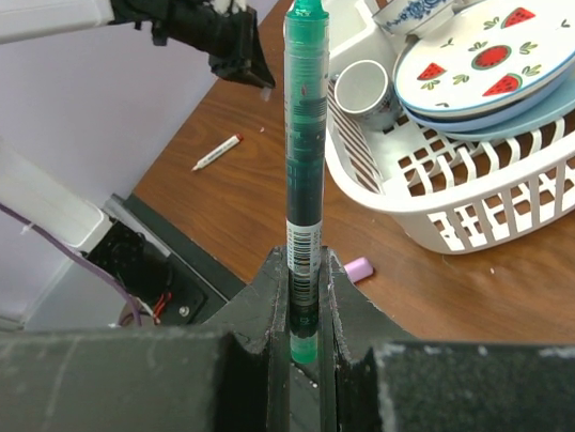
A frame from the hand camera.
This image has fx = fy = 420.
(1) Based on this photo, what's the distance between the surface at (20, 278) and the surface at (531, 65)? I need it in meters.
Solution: about 0.883 m
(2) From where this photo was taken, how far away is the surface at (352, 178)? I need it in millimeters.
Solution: about 373 mm
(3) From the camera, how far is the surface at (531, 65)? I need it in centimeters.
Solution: about 38.8 cm
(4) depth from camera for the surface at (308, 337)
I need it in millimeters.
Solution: about 124 mm
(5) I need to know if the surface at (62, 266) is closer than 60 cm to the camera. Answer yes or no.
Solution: no
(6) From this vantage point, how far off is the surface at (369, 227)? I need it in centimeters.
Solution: about 51.5 cm
